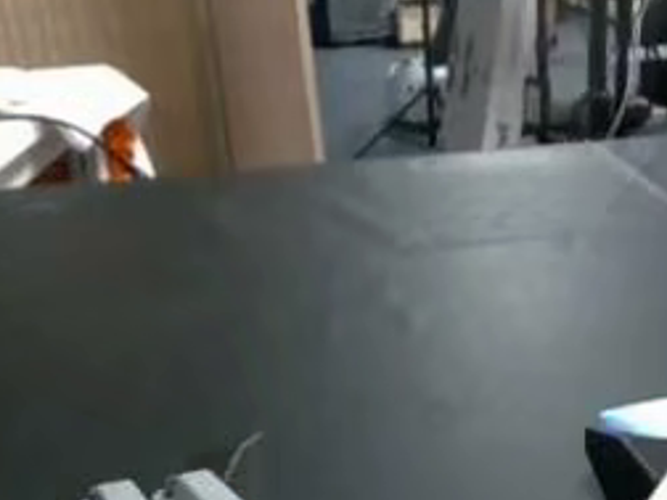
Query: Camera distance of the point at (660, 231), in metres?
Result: 0.455 m
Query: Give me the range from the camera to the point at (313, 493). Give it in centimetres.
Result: 28.9 cm
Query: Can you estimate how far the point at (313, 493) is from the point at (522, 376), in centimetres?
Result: 9.9 cm
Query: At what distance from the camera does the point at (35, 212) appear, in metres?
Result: 0.594 m
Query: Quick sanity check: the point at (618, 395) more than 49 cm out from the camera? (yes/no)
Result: no
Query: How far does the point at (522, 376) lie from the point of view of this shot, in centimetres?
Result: 33.8 cm
